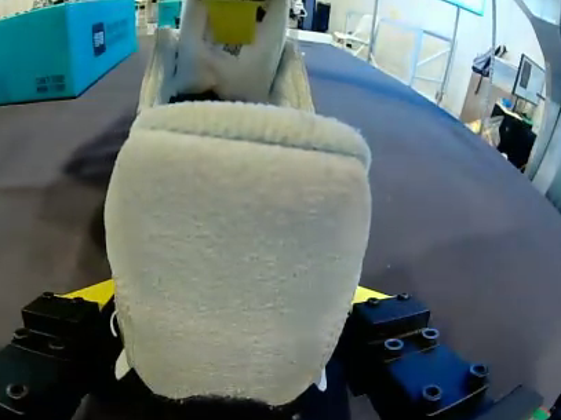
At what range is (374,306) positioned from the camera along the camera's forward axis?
79mm

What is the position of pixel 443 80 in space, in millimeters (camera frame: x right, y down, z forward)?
(1856, -1304, 2614)

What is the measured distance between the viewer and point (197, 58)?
115 millimetres

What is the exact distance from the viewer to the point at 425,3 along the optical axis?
2.400 m

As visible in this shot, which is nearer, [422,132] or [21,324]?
[21,324]

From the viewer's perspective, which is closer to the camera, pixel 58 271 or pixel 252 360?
pixel 252 360

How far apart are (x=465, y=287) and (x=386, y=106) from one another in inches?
13.52

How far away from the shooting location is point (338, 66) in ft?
2.048

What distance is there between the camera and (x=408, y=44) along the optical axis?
280.9 cm

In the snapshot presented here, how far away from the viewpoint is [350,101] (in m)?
0.419

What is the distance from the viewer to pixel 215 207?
54mm

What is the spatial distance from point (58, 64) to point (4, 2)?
5.713m

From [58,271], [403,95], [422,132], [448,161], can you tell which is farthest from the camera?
[403,95]

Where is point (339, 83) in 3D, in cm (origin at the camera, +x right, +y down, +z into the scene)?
(11.7, -22.8, 49.6)

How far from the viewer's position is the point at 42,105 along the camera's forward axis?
28.5cm

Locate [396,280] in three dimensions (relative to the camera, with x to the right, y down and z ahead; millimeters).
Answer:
(74, 45, 170)

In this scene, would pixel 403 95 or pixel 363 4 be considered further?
pixel 363 4

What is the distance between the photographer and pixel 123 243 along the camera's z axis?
0.054 meters

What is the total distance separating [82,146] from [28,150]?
2.53 inches

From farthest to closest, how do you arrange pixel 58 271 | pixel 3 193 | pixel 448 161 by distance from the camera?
1. pixel 448 161
2. pixel 3 193
3. pixel 58 271

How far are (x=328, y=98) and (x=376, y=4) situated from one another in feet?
6.259

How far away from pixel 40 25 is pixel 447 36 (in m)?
3.470

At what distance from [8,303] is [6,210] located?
0.089 metres
